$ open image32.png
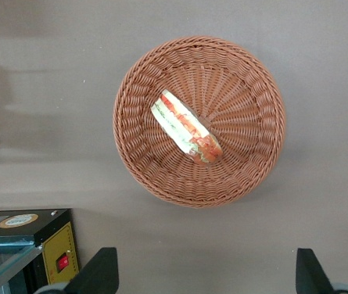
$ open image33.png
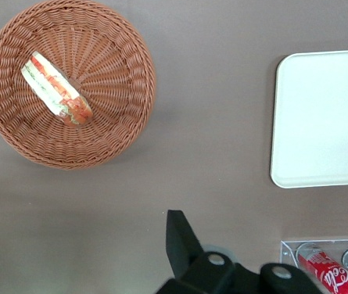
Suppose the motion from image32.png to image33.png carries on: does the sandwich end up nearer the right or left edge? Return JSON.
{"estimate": "left"}
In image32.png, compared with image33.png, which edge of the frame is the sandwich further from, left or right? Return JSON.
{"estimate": "left"}
